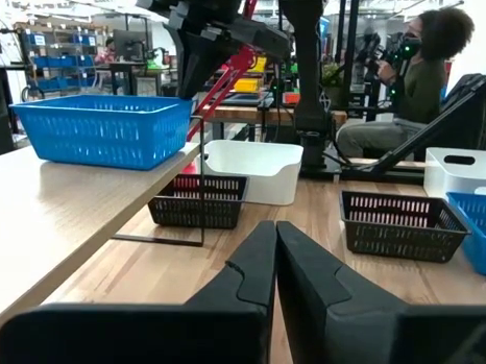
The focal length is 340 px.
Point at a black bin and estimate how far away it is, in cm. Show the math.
Position in the image: (410, 227)
Edges: (343, 220), (468, 233)
Span in the image = sqrt((468 - 343)^2 + (233 - 220)^2) = 126 px
Physical span: about 15.1 cm
Distance = focal length * physical span / span in the image = 340 * 15.1 / 126 = 40.7 cm
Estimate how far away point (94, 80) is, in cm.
382.8
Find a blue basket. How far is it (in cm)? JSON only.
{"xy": [114, 130], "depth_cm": 32.8}
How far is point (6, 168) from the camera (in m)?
0.345
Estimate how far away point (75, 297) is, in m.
0.377
